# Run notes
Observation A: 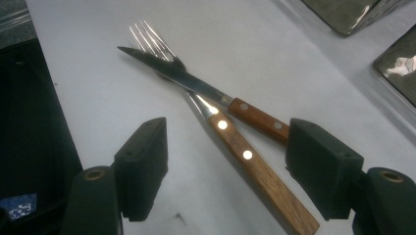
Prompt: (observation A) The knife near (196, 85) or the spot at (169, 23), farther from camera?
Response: the spot at (169, 23)

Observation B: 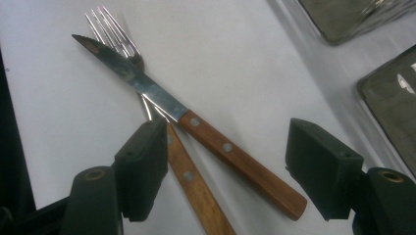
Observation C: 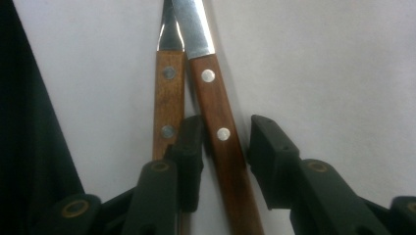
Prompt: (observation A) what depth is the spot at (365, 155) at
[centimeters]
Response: 15.5 cm

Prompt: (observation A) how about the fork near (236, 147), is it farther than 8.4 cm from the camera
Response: yes

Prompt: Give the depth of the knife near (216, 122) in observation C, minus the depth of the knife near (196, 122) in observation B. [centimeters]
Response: -5.6 cm

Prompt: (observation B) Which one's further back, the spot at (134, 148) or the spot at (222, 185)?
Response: the spot at (222, 185)

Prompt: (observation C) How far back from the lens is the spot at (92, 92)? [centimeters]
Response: 10.9 cm

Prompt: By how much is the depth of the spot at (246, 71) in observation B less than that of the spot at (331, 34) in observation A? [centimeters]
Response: 3.3 cm

